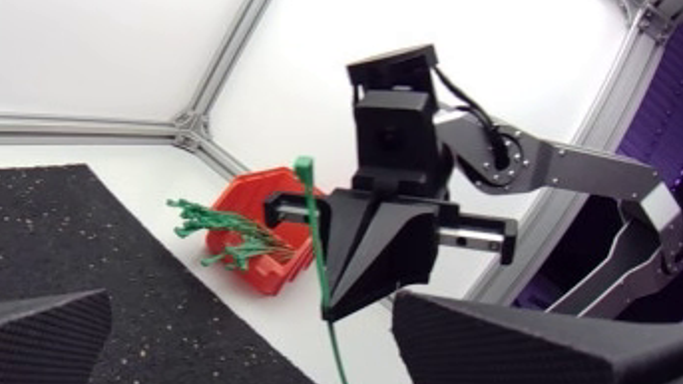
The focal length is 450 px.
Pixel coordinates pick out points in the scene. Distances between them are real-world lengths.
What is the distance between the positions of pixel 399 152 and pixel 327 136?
25.31 inches

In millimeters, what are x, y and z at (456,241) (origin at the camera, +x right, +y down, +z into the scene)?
(69, 29, 262)

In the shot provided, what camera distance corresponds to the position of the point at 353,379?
0.589 meters

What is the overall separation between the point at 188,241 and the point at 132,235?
4.19 inches

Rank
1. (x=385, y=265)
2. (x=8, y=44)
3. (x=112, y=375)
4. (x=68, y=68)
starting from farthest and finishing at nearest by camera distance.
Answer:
(x=68, y=68) > (x=8, y=44) > (x=112, y=375) > (x=385, y=265)

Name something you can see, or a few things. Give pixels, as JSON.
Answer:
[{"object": "tie", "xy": [317, 255]}]

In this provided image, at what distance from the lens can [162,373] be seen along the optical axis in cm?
38.9

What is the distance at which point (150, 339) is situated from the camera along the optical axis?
1.374ft

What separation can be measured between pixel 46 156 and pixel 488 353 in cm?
71.1

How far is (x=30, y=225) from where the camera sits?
17.02 inches

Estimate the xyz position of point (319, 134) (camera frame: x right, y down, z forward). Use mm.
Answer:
(-43, -117, 915)

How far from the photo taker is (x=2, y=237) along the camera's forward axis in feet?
1.263

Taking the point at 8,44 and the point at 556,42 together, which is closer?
the point at 8,44

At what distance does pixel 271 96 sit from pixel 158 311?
0.588m

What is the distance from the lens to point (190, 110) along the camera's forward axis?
0.960 m

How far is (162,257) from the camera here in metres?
0.553

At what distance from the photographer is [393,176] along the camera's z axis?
27.7 cm

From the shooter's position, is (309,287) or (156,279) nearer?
(156,279)
